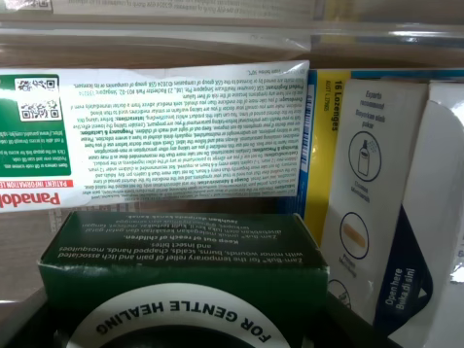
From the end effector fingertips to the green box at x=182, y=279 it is 3.2 centimetres.
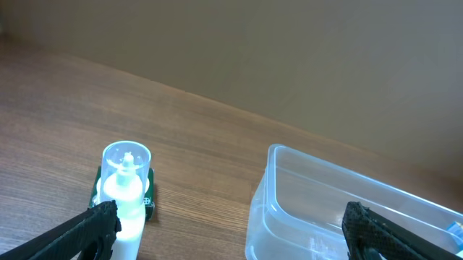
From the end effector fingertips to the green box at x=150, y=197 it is 19.8 centimetres.
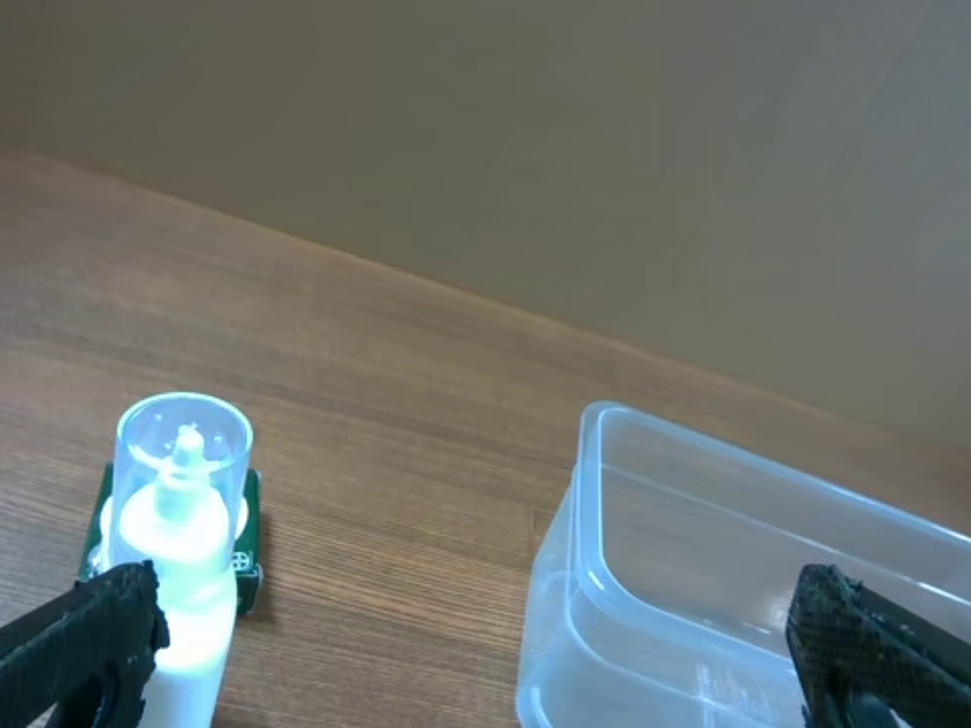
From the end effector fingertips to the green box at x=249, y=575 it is 19.4 centimetres.
